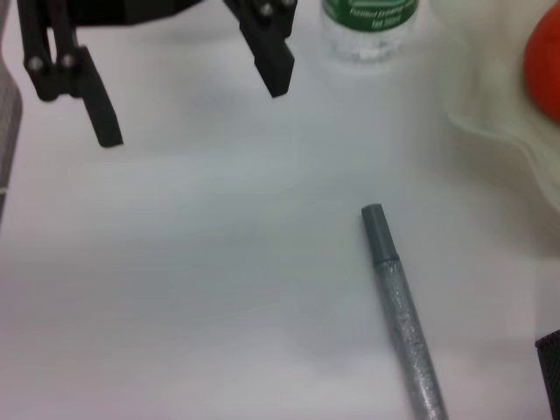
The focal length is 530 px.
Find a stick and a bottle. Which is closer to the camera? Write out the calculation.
Stick: pixel (402, 316), depth ≈ 25.7 cm
Bottle: pixel (372, 26), depth ≈ 30.8 cm
Depths: 25.7 < 30.8
Closer: stick
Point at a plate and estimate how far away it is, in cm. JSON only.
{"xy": [499, 131], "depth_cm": 30.9}
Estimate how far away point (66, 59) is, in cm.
17.2
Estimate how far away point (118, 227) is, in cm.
29.7
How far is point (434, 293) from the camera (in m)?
0.273
